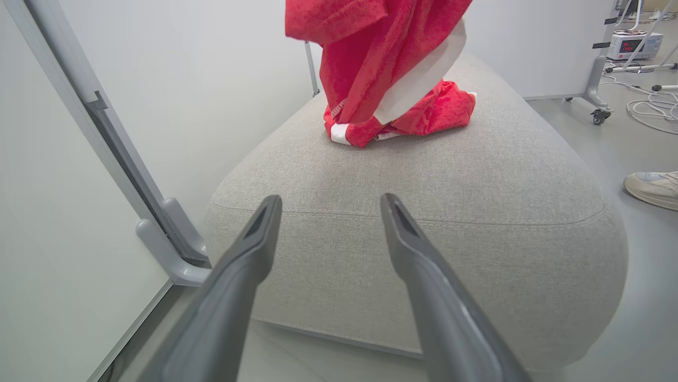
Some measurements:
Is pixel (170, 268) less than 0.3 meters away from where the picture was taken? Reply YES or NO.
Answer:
NO
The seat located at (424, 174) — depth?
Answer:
0.308 meters
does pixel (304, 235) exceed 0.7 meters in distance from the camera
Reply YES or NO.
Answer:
NO
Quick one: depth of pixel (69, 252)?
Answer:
0.422 meters
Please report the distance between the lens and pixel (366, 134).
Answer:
0.359 meters
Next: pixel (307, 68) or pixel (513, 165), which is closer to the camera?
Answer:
pixel (513, 165)
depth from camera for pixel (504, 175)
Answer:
0.283 meters
